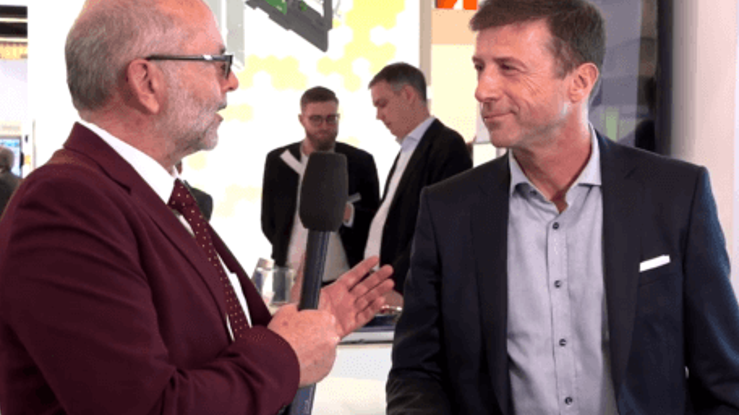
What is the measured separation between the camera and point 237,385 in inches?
53.6

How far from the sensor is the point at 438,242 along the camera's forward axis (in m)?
2.04

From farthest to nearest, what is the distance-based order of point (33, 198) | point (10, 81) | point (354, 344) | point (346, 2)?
1. point (10, 81)
2. point (346, 2)
3. point (354, 344)
4. point (33, 198)

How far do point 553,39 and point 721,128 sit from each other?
49.7 inches

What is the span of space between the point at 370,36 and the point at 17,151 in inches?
173

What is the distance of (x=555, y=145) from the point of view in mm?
2051

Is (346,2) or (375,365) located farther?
(346,2)

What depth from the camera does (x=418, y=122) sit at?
4.76m

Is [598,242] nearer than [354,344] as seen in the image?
Yes

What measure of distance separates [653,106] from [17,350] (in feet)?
7.94

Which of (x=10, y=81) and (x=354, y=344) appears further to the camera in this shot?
(x=10, y=81)

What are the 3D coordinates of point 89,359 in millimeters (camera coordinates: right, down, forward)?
(-349, 189, 1261)

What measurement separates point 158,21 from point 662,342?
1.08 metres

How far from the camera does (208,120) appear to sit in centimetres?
158

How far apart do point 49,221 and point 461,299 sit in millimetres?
915

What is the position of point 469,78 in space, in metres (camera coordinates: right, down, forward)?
(1.25, -1.61, 12.87)

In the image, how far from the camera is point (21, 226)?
132 centimetres

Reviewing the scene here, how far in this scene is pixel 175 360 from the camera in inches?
54.8

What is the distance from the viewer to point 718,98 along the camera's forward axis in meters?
3.11

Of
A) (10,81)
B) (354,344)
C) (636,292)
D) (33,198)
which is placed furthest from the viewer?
(10,81)

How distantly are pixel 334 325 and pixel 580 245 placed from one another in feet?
2.08

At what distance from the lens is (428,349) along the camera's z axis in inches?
80.6

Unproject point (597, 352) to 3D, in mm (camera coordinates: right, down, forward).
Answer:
(426, 271, 1917)
